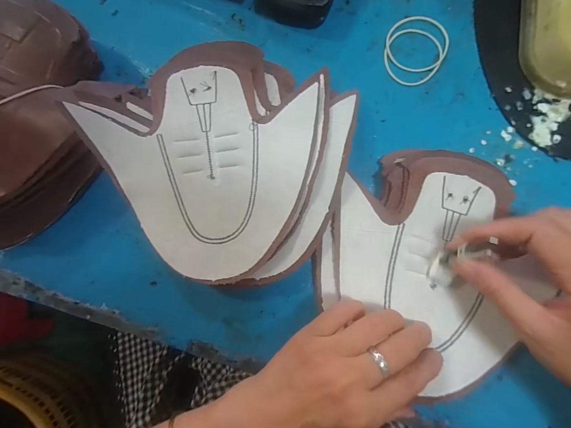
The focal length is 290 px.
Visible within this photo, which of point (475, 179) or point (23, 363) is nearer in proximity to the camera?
point (475, 179)

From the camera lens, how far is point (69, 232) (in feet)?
0.86

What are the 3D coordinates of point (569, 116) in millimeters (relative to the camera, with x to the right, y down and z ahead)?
(237, -81, 238)

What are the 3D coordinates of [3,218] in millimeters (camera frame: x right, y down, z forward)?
(-232, 4, 235)

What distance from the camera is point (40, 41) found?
233 millimetres

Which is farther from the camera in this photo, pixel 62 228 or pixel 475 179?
pixel 62 228

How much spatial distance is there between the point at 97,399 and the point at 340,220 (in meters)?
1.09

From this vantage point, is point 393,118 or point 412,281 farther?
point 393,118

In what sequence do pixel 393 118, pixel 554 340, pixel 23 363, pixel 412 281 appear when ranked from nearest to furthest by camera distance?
1. pixel 554 340
2. pixel 412 281
3. pixel 393 118
4. pixel 23 363

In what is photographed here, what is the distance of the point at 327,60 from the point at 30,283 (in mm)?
343

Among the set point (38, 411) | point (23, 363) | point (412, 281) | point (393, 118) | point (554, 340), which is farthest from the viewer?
point (23, 363)

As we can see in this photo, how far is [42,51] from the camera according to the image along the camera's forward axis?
232 mm

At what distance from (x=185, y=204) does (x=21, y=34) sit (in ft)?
0.64

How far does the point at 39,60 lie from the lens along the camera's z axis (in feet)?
0.76

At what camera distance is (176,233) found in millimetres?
232

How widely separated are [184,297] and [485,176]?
0.27 m

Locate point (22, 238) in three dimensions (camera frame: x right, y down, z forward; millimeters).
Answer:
(-236, 22, 256)

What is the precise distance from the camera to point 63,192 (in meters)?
0.24

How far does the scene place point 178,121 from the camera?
9.17 inches

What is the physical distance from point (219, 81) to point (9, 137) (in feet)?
0.56

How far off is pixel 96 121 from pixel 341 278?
226 millimetres

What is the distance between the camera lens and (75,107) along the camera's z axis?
8.27 inches

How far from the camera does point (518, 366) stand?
227 mm
